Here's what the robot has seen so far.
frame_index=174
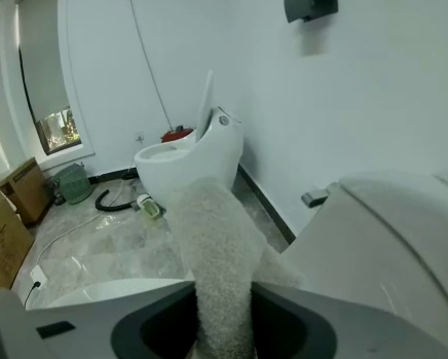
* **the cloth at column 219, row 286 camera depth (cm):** 7.4
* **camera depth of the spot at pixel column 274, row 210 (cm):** 91.4
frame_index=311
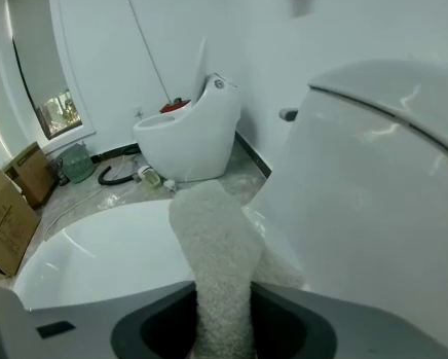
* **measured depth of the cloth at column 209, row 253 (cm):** 9.2
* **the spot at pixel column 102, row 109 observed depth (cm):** 129.0
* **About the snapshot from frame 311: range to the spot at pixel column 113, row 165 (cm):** 139.3
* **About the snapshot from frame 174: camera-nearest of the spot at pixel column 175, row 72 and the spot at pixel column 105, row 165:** spot at pixel column 175, row 72
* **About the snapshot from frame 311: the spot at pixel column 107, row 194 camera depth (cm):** 102.5
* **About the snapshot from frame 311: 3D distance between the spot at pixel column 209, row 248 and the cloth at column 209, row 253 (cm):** 0.3
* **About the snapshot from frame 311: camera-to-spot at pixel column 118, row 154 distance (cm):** 154.9
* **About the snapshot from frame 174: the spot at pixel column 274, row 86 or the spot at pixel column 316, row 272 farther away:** spot at pixel column 274, row 86
